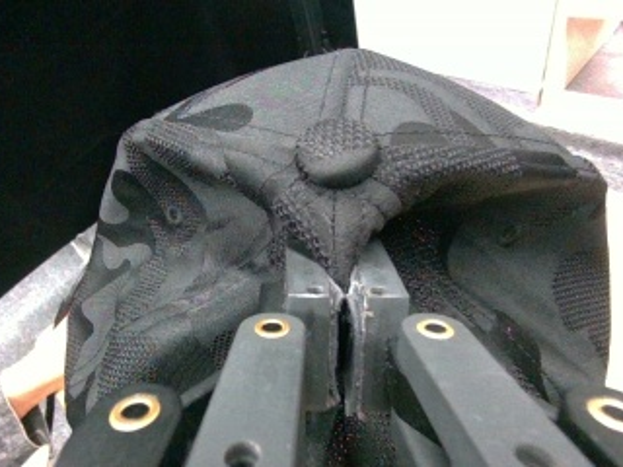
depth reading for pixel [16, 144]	3.9 feet
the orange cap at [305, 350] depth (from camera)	Orange cap not found
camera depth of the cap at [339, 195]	0.3 feet
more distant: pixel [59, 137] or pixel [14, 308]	Pixel [14, 308]
